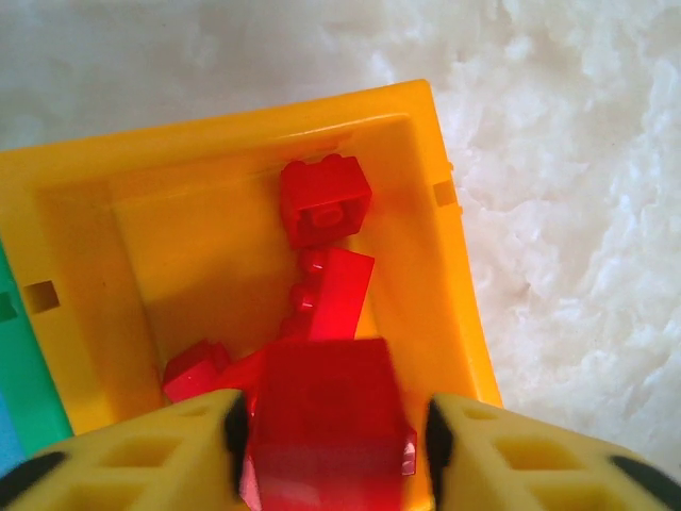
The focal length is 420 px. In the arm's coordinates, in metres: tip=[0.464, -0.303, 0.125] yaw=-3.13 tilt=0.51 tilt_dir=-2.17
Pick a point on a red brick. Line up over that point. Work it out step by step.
Red brick: at (325, 421)
Going straight down, the gripper lands at: (337, 411)
Error right in the picture ≈ -0.005 m
Error up in the picture ≈ 0.003 m
Picture right, in the arm's axes = (cos(yaw), sin(yaw)) = (cos(-3.13), sin(-3.13)) = (-1.000, -0.012)
Picture up, in the arm's axes = (-sin(yaw), cos(yaw)) = (0.012, -1.000)
Move = error right · picture right + error up · picture up = -0.005 · (-1.000, -0.012) + 0.003 · (0.012, -1.000) = (0.005, -0.003) m
Goal = tip + move = (0.464, -0.303) + (0.005, -0.003) = (0.469, -0.306) m
Length of the move = √(0.005² + (-0.003)²) = 0.006 m
Lined up to begin with (within 0.02 m)? 0.006 < 0.02, so yes
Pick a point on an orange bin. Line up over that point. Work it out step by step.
Orange bin: at (213, 133)
Going straight down, the gripper lands at: (337, 411)
Error right in the picture ≈ -0.025 m
Error up in the picture ≈ 0.067 m
Picture right, in the arm's axes = (cos(yaw), sin(yaw)) = (cos(-3.13), sin(-3.13)) = (-1.000, -0.012)
Picture up, in the arm's axes = (-sin(yaw), cos(yaw)) = (0.012, -1.000)
Move = error right · picture right + error up · picture up = -0.025 · (-1.000, -0.012) + 0.067 · (0.012, -1.000) = (0.026, -0.067) m
Goal = tip + move = (0.464, -0.303) + (0.026, -0.067) = (0.490, -0.370) m
Length of the move = √(0.026² + (-0.067)²) = 0.072 m
Lined up to begin with (within 0.02 m)? 0.072 ≥ 0.02, so no
